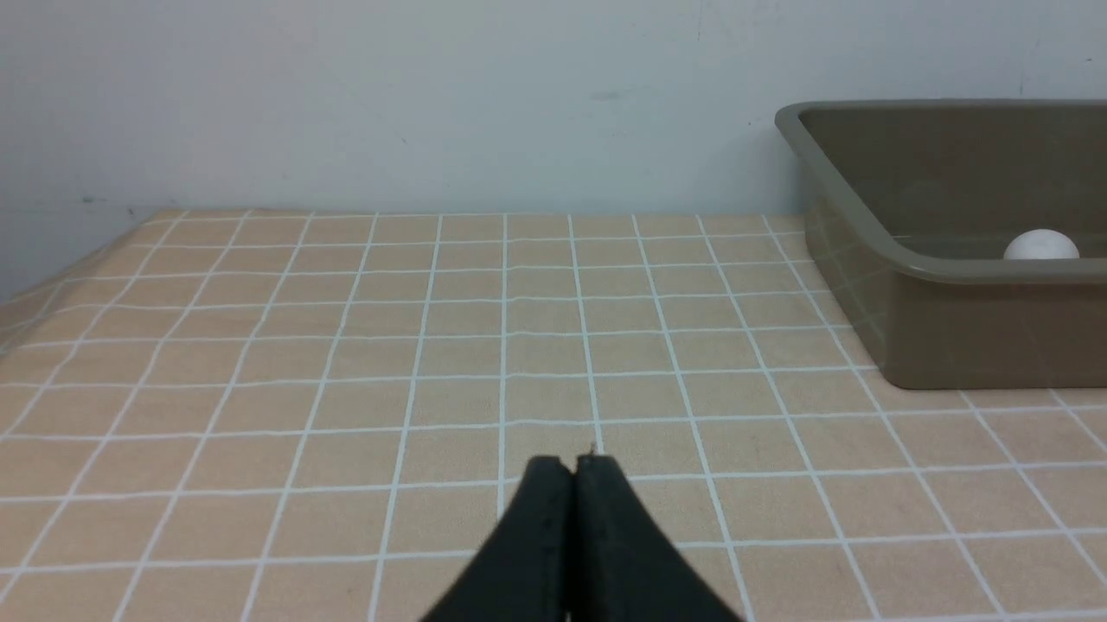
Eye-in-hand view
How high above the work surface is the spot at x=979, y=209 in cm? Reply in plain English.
Relative to the work surface, the height of the spot at x=979, y=209 is 2.2 centimeters.
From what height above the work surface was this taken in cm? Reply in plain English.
The camera is 25.1 centimeters above the work surface.
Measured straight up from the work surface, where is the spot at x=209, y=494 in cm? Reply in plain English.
Relative to the work surface, the height of the spot at x=209, y=494 is 0.0 centimeters.
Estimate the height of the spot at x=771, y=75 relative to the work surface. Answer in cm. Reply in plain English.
Measured up from the work surface, the spot at x=771, y=75 is at 10.0 centimeters.
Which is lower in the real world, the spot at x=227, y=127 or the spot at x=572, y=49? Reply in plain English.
The one that's lower is the spot at x=227, y=127.
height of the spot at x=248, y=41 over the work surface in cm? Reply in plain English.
Relative to the work surface, the height of the spot at x=248, y=41 is 12.0 centimeters.
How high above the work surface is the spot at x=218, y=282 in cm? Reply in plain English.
Measured up from the work surface, the spot at x=218, y=282 is at 0.0 centimeters.
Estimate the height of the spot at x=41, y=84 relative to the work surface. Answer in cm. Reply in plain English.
Measured up from the work surface, the spot at x=41, y=84 is at 9.0 centimeters.
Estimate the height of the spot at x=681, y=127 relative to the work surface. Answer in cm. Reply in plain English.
The spot at x=681, y=127 is 6.3 centimeters above the work surface.
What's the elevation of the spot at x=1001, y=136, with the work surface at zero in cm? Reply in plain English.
Measured up from the work surface, the spot at x=1001, y=136 is at 7.2 centimeters.
